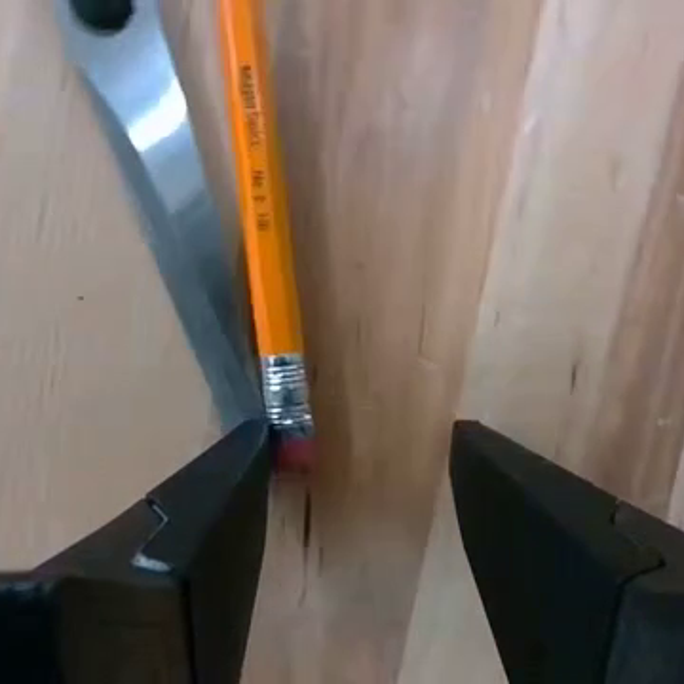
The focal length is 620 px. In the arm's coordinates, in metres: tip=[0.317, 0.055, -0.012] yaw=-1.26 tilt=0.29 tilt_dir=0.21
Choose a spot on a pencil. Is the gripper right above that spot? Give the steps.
Pencil: at (242, 40)
Spot straight below the gripper: (367, 443)
Offset right in the picture ≈ -0.022 m
Offset up in the picture ≈ 0.070 m
Picture right, in the arm's axes = (cos(yaw), sin(yaw)) = (cos(-1.26), sin(-1.26)) = (0.306, -0.952)
Picture up, in the arm's axes = (-sin(yaw), cos(yaw)) = (0.952, 0.306)
Move = offset right * picture right + offset up * picture up = -0.022 * (0.306, -0.952) + 0.070 * (0.952, 0.306) = (0.060, 0.042) m
Goal = tip + move = (0.317, 0.055) + (0.060, 0.042) = (0.377, 0.097) m
Distance to move = sqrt(0.060^2 + 0.042^2) = 0.073 m
Lined up (within 0.02 m)? 0.073 >= 0.02, so no
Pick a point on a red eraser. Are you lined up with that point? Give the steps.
Red eraser: at (297, 447)
Spot straight below the gripper: (367, 443)
Offset right in the picture ≈ -0.013 m
Offset up in the picture ≈ 0.002 m
Picture right, in the arm's axes = (cos(yaw), sin(yaw)) = (cos(-1.26), sin(-1.26)) = (0.306, -0.952)
Picture up, in the arm's axes = (-sin(yaw), cos(yaw)) = (0.952, 0.306)
Move = offset right * picture right + offset up * picture up = -0.013 * (0.306, -0.952) + 0.002 * (0.952, 0.306) = (-0.002, 0.013) m
Goal = tip + move = (0.317, 0.055) + (-0.002, 0.013) = (0.315, 0.068) m
Distance to move = sqrt((-0.002)^2 + 0.013^2) = 0.013 m
Lined up (within 0.02 m)? 0.013 < 0.02, so yes
